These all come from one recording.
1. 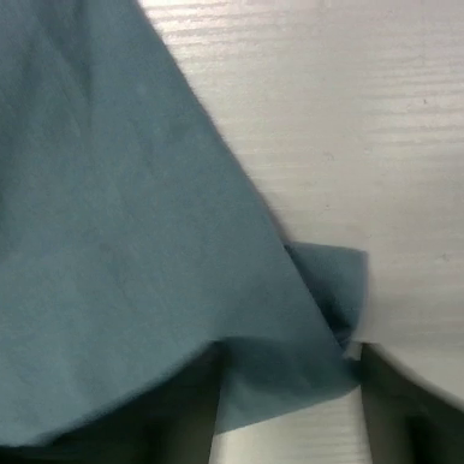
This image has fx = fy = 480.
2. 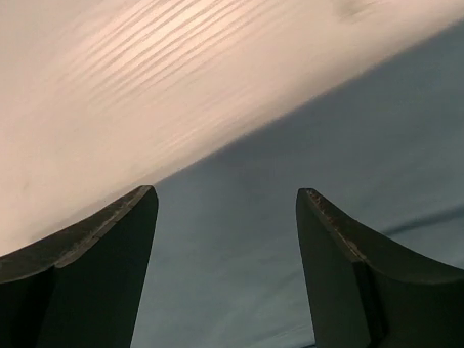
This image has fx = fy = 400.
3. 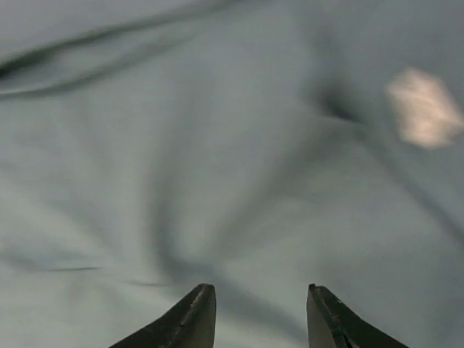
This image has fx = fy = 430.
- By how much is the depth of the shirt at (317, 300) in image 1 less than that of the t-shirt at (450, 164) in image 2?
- 3.2 cm
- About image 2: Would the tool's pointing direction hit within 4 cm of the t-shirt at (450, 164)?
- nope
